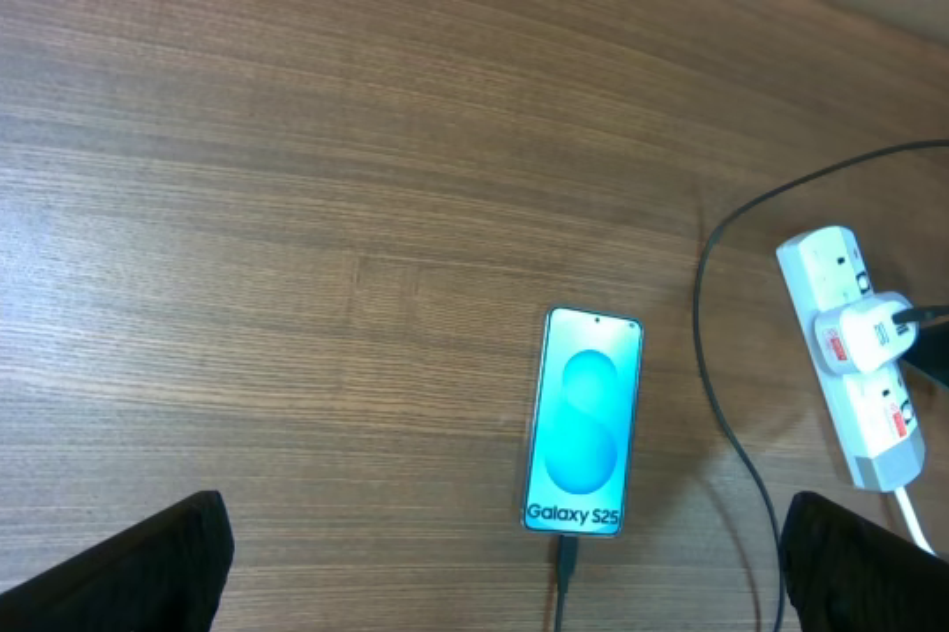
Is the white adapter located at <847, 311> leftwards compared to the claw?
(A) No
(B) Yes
A
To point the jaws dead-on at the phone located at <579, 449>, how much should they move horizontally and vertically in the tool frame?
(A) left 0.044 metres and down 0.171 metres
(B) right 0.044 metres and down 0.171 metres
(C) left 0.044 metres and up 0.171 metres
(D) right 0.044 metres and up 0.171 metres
B
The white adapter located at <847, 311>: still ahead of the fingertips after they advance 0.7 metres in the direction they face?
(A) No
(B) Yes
A
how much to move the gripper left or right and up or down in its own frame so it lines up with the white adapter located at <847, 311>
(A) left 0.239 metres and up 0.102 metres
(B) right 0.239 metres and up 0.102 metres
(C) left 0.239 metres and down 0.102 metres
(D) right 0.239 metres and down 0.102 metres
D
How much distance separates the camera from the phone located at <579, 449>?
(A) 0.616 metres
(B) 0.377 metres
B
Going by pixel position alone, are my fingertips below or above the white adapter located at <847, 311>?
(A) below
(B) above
A
